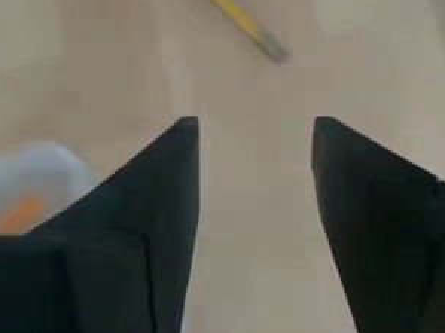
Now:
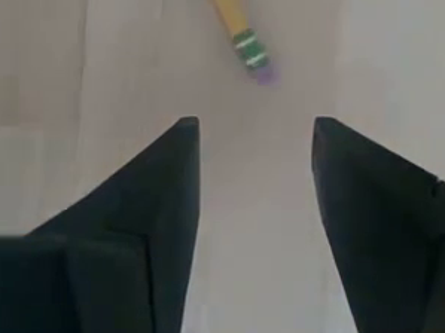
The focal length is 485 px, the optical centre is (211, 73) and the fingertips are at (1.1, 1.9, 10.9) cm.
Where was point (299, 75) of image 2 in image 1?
[307, 65]
